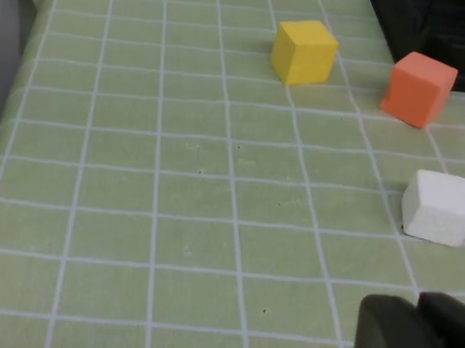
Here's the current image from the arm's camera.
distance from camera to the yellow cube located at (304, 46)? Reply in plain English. Relative to the camera, the yellow cube located at (304, 46) sits at a depth of 52cm.
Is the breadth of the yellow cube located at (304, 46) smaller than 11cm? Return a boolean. true
